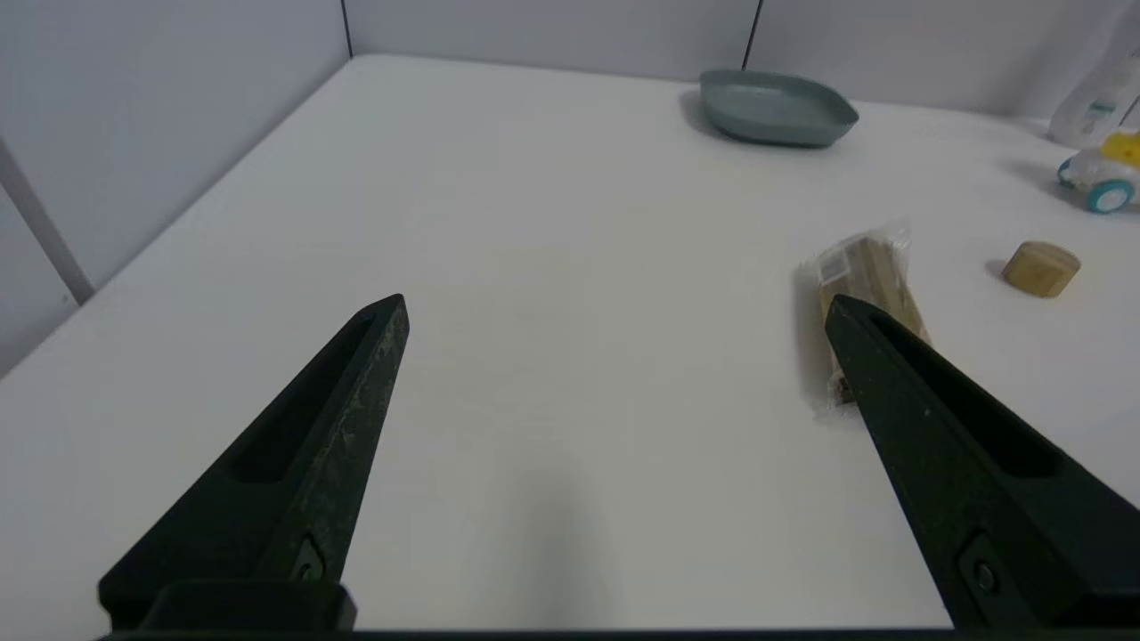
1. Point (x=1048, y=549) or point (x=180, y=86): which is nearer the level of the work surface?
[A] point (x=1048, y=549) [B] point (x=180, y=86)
[B] point (x=180, y=86)
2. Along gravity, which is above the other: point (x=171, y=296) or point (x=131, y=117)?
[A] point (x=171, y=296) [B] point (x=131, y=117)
[B] point (x=131, y=117)
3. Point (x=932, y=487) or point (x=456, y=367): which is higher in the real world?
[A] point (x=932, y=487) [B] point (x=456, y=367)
[A] point (x=932, y=487)
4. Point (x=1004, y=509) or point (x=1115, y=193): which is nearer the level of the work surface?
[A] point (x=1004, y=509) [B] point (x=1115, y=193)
[B] point (x=1115, y=193)
